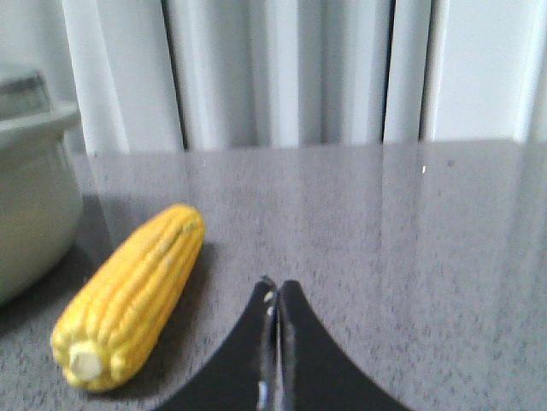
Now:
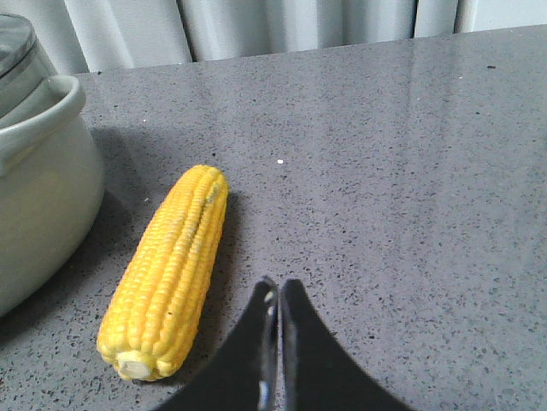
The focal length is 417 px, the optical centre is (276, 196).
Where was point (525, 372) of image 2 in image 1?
[492, 392]
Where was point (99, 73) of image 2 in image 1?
[95, 155]
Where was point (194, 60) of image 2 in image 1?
[186, 150]
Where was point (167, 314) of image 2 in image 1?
[129, 308]
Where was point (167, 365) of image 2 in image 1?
[122, 362]
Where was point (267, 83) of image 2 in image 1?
[250, 167]
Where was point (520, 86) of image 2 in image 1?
[476, 177]
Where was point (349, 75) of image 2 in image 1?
[326, 164]
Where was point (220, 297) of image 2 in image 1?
[185, 324]
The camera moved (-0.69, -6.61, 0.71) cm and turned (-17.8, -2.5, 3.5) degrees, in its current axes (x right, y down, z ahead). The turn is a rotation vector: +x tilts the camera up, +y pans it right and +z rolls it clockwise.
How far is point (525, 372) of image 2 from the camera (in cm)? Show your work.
Match in image 1: (492, 392)
Lens distortion: small
Without the rotation = (492, 392) rotated by (17.8, 2.5, -3.5) degrees = (503, 240)
Parallax in y = 240 − 372 = -132 px
Pixels from centre = 240 − 196 = 44 px
Depth = (focal length × move down − pixels from centre × move ahead) ÷ parallax = (417 × (-6.61) − 44 × 0.71) ÷ (-132) = (-2756.37 − 31.24) ÷ (-132) = -2787.61 ÷ (-132) = 21.1 cm
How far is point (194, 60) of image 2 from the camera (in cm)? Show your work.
Match in image 1: (186, 150)
Lens distortion: small
Without the rotation = (186, 150) rotated by (17.8, 2.5, -3.5) degrees = (191, 16)
Parallax in y = 16 − 60 = -44 px
Pixels from centre = 16 − 196 = -180 px
Depth = (focal length × move down − pixels from centre × move ahead) ÷ parallax = (417 × (-6.61) − (-180) × 0.71) ÷ (-44) = (-2756.37 − (-127.8)) ÷ (-44) = -2628.57 ÷ (-44) = 59.7 cm
